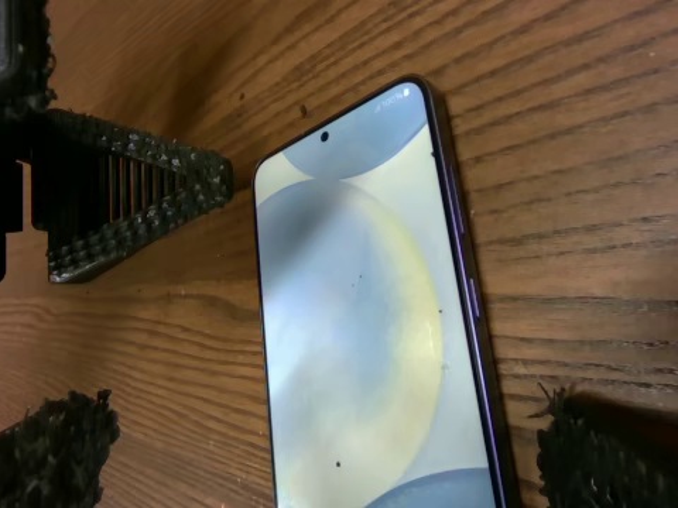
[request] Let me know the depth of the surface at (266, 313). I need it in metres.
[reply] It's about 0.155 metres away.
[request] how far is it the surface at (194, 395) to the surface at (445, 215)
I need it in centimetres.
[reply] Approximately 13.2 centimetres.
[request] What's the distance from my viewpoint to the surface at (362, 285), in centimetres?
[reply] The camera is 12.8 centimetres from the surface at (362, 285).
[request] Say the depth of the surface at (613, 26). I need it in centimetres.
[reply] Approximately 10.3 centimetres.
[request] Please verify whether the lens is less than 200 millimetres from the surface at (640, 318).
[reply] yes
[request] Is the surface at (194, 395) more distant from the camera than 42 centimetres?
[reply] no
